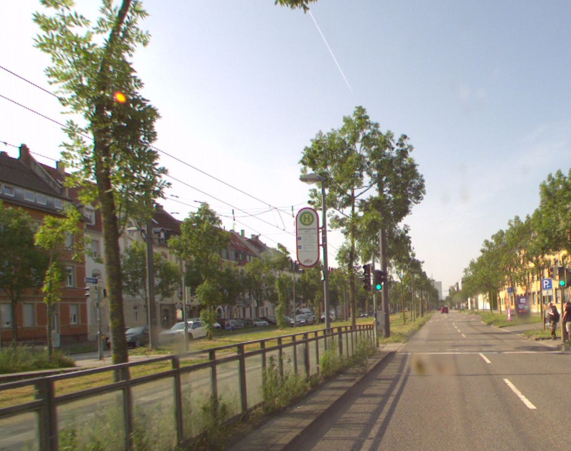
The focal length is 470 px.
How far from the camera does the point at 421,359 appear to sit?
44.8 ft

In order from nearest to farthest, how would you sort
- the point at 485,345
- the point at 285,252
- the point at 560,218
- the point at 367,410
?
the point at 367,410
the point at 485,345
the point at 560,218
the point at 285,252

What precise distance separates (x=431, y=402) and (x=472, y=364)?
5443 millimetres

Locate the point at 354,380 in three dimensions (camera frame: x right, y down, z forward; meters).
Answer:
(1.37, 3.05, 9.30)

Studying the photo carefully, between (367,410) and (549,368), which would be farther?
(549,368)

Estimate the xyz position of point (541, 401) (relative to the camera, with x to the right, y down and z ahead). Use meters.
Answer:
(3.97, 2.69, 6.43)

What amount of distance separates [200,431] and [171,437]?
0.49m

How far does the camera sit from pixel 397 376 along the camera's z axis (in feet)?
33.5

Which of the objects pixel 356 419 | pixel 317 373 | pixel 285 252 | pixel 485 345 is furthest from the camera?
pixel 285 252

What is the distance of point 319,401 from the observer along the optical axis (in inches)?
284

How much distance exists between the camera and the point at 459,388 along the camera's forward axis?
809cm

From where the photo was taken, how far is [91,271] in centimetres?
5549

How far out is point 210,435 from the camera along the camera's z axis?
4893 millimetres

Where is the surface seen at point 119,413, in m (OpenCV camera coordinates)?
(-1.29, 1.54, 4.26)

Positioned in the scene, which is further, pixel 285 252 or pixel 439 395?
pixel 285 252

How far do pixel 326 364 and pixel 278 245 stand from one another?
34.9 meters

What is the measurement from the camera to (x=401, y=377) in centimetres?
1006

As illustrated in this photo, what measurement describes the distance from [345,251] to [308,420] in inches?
441

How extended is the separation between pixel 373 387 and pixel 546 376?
3875 mm

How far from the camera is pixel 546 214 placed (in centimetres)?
2623

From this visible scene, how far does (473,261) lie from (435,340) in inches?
2278

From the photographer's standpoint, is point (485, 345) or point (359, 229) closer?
point (359, 229)

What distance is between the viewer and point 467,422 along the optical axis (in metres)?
5.61
